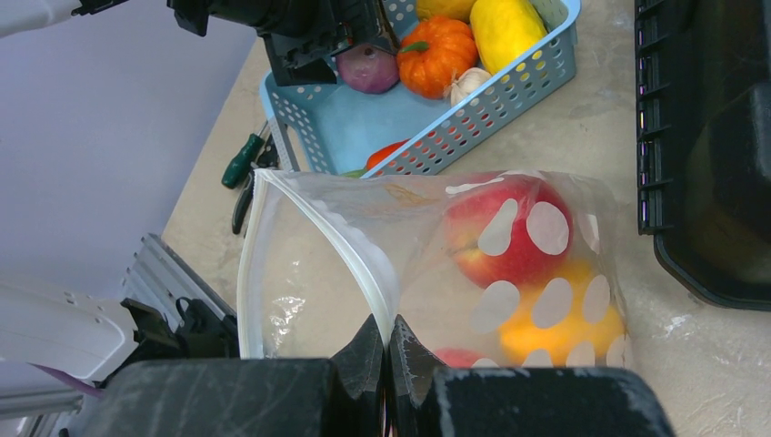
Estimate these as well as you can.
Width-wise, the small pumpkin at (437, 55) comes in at 83 millimeters.
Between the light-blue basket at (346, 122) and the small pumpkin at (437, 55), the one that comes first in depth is the small pumpkin.
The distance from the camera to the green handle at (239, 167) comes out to 559 millimeters.
